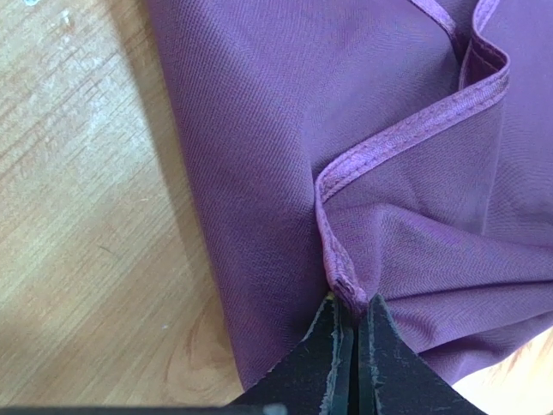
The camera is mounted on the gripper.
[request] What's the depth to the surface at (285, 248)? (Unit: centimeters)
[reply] About 14 centimetres from the camera.
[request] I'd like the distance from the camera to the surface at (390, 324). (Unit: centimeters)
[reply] The surface at (390, 324) sits about 11 centimetres away.
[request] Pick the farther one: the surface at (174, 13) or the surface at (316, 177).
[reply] The surface at (316, 177) is more distant.
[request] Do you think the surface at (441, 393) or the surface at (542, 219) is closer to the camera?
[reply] Looks like the surface at (441, 393).
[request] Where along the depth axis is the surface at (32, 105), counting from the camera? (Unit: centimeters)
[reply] I'd say 12 centimetres.
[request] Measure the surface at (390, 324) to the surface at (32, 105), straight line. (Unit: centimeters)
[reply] roughly 9 centimetres
